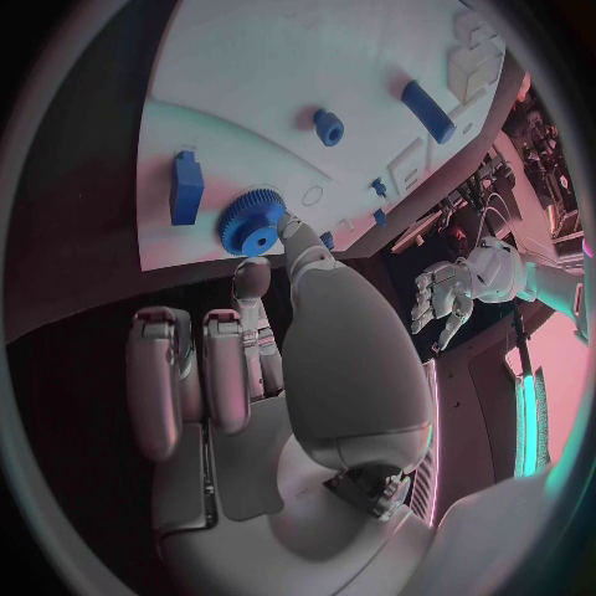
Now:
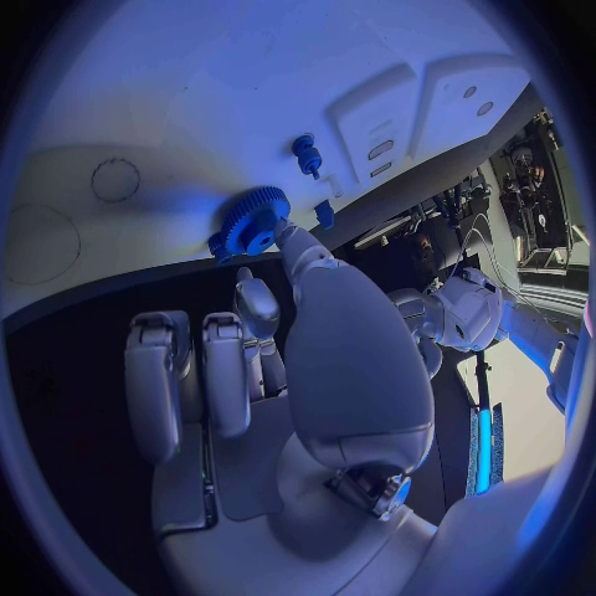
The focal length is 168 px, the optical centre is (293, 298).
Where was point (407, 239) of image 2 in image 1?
[442, 234]
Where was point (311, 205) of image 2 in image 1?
[371, 213]
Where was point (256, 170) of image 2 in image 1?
[355, 195]
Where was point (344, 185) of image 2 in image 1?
[392, 198]
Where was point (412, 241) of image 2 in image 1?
[447, 235]
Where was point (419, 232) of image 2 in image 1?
[452, 225]
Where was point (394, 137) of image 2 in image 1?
[417, 167]
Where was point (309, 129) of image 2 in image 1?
[380, 175]
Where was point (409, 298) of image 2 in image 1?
[443, 266]
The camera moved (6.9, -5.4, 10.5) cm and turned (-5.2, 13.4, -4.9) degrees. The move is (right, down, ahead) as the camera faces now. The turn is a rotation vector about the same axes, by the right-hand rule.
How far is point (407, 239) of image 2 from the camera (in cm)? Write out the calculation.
Match in image 1: (442, 234)
Lens distortion: too large to triangulate
Estimated depth ~ 159.2 cm
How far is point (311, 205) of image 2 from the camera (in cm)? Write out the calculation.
Match in image 1: (371, 213)
Lens distortion: too large to triangulate
Estimated depth ~ 18.3 cm
